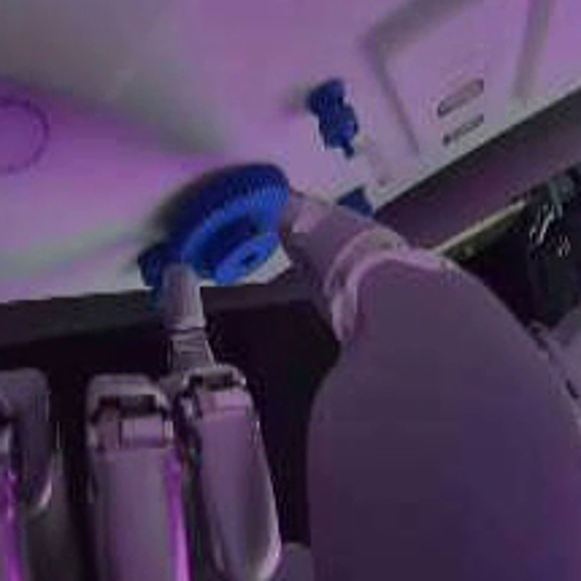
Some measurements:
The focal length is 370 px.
the surface at [293, 12] camera depth	8.9 centimetres.
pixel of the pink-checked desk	Not in this picture.
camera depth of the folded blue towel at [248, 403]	No folded blue towel in this image.
Distance (the small blue peg at [336, 112], the surface at [82, 168])	8.6 centimetres.
